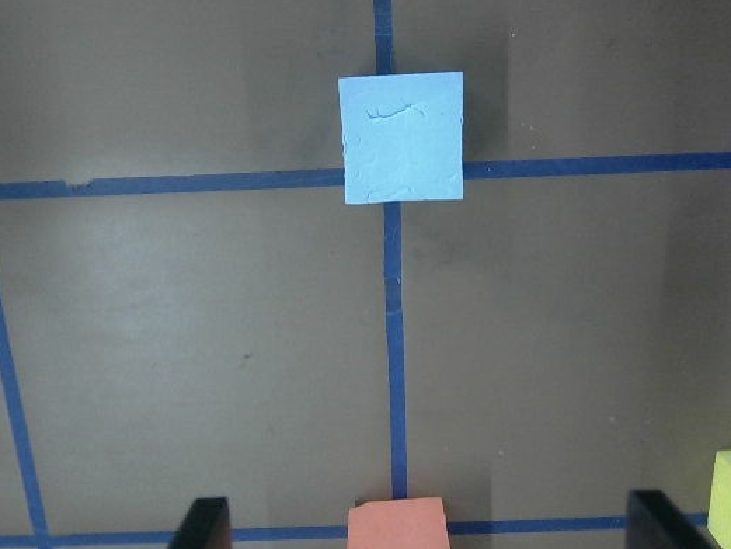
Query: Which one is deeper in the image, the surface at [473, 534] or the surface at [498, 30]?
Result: The surface at [473, 534]
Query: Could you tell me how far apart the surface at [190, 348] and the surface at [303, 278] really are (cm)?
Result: 8.6 cm
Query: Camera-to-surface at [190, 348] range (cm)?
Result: 41.1 cm
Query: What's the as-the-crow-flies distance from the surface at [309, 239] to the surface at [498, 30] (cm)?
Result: 15.9 cm
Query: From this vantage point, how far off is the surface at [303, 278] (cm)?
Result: 39.7 cm
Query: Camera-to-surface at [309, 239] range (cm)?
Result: 39.1 cm
